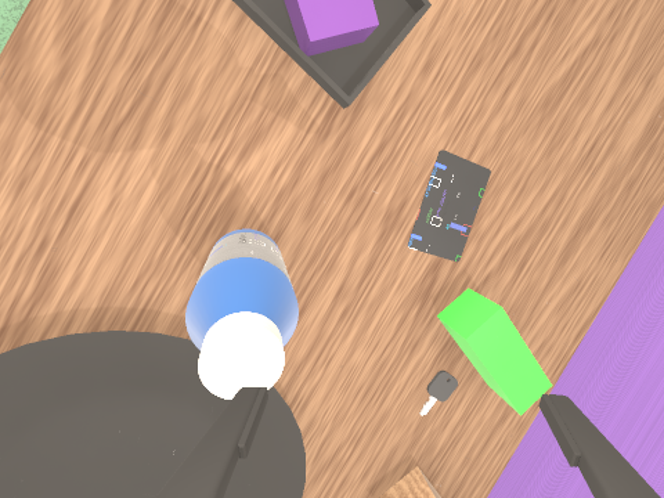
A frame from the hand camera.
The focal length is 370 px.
(1) how far in front of the tool tip is the key at column 439, row 389, along the approach
Solution: 188 mm along the approach axis.
(2) Report the distance the card at column 448, row 206 lies ahead of the fingertips along the gripper's heading.
Solution: That'd be 220 mm.
(3) Identify whether the end effector should move up or down in the wrist image to point at the plate at column 96, row 422.
Solution: Go down.
(4) What left-right and up-down translation of the end effector aligns it with the bottle at column 242, row 295, leaving depth alone?
Solution: Jog 66 mm to the left and 8 mm up.
(5) Determine how far the end effector tips are from the block at column 495, row 349.
Solution: 213 mm.
(6) Distance the end effector must still advance to draw even with the bottle at column 242, row 295?
Solution: 48 mm more.
(7) Is the surface at column 540, row 325 positioned less than 800 mm from the arm's fingertips?
Solution: yes
(8) Is the surface at column 176, row 274 less than 490 mm from where the fingers end?
Solution: yes
